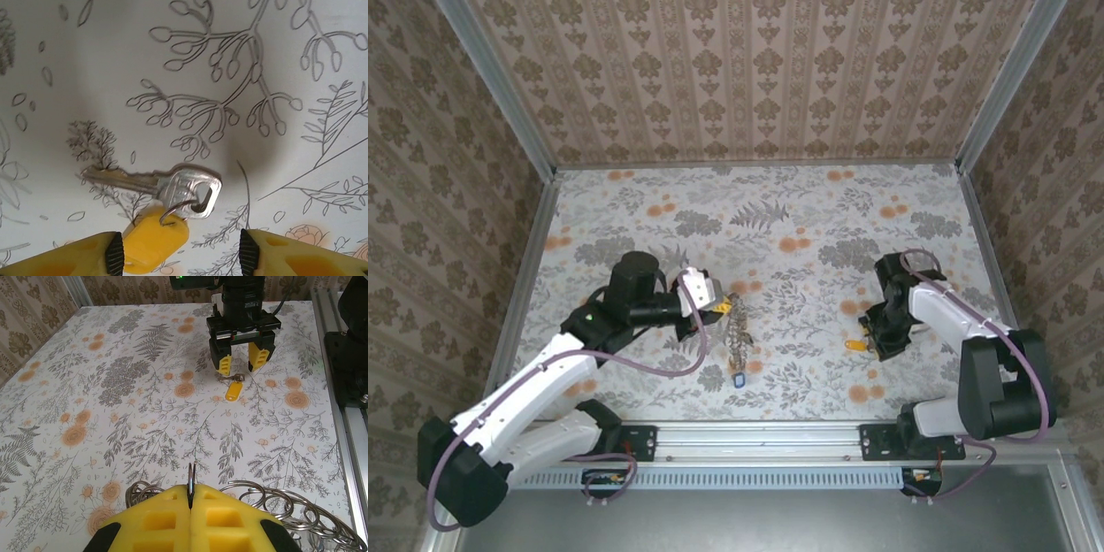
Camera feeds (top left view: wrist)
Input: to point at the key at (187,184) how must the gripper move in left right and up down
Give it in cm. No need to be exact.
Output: Shift it 0 centimetres right and 1 centimetre up.
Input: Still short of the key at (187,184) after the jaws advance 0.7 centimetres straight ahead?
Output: Yes
